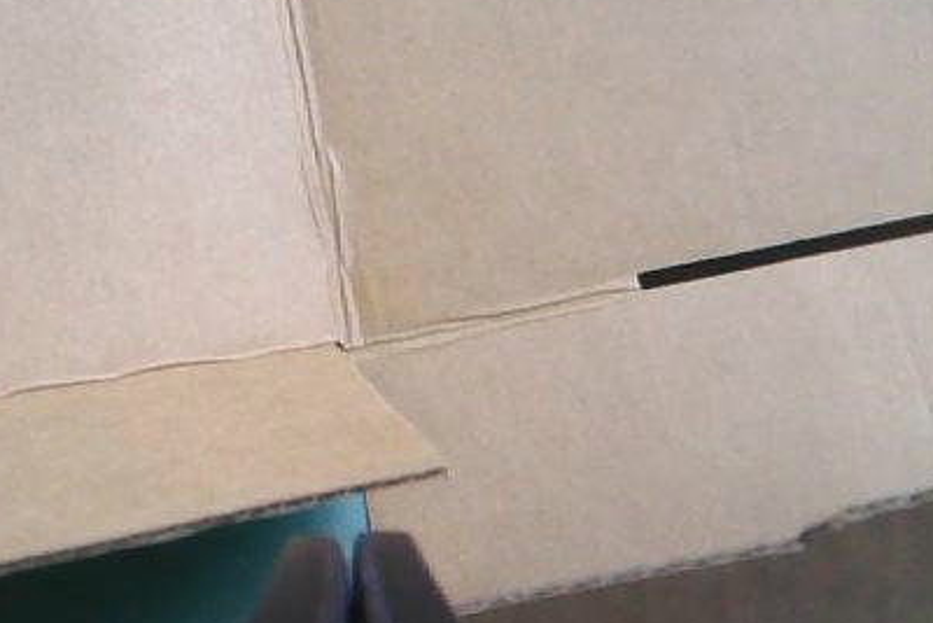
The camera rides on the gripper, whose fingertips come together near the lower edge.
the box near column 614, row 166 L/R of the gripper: Right.
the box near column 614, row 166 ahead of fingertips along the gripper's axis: 14.9cm.
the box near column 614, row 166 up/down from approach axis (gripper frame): 1.3cm up.
